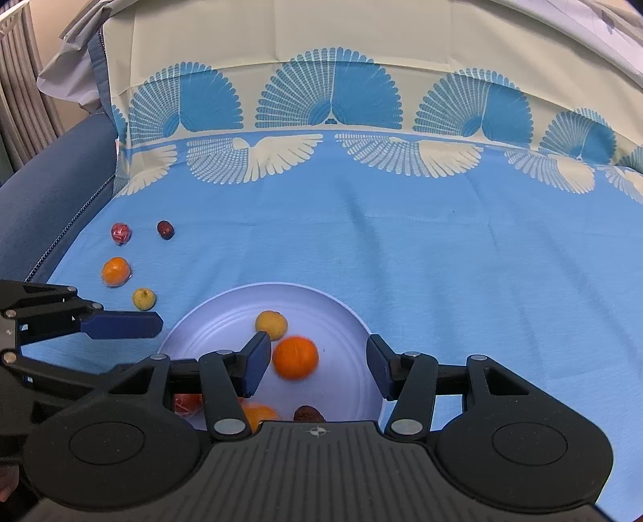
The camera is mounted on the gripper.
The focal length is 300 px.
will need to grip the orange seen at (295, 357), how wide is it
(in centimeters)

about 3.7 cm

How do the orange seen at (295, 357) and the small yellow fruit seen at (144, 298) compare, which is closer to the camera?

the orange

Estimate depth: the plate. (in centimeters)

about 22.8 cm

